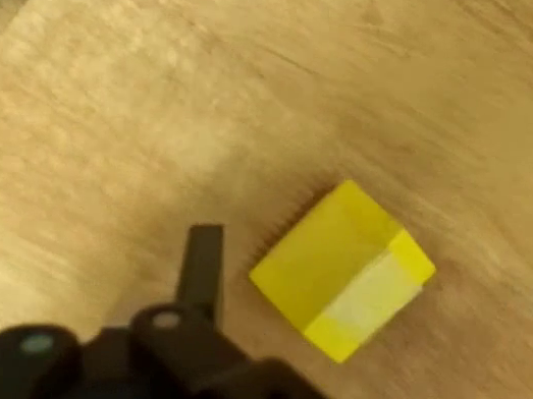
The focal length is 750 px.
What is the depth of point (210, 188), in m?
0.235
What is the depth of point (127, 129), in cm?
23.0
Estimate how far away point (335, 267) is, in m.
0.210
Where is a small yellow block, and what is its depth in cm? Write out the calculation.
Location: (348, 269)
Opposite edges: (290, 322), (396, 222)
Apparent size = √((396 − 290)² + (322 − 222)²) = 146 px
Real size ≈ 4.1 cm
Distance = focal length × real size / apparent size = 750 × 4.1 / 146 = 21.1 cm
